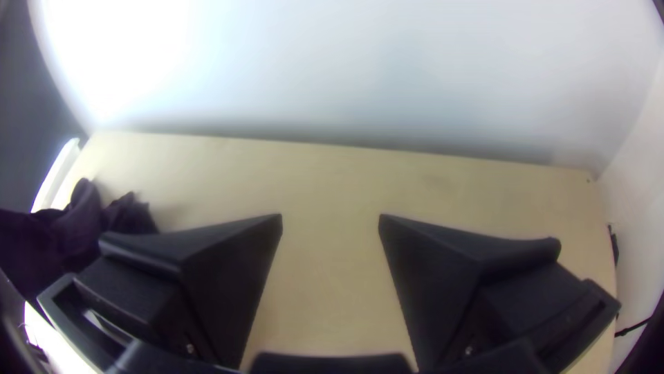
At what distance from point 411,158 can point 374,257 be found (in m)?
0.13

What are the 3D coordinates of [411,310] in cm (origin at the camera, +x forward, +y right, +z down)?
(6.8, 2.8, 5.3)

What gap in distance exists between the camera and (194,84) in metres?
0.41

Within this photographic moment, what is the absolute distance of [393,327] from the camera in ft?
0.53

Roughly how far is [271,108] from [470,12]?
0.37 metres

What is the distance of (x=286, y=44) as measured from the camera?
12.79 inches

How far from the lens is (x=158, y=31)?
32.0 cm

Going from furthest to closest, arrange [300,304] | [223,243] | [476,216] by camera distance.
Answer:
1. [476,216]
2. [300,304]
3. [223,243]

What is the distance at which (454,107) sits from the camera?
34.7cm

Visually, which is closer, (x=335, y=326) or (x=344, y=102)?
(x=335, y=326)

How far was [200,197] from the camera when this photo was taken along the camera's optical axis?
0.27 m

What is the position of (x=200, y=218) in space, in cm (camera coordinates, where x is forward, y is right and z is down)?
(24.8, -15.8, 7.2)

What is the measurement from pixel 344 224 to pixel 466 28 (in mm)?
293

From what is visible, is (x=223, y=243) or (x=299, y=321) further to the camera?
(x=299, y=321)

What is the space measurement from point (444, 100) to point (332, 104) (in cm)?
18.7

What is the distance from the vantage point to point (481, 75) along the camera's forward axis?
11.50 inches

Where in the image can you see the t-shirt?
[76,232]

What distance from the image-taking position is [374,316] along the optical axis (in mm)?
170
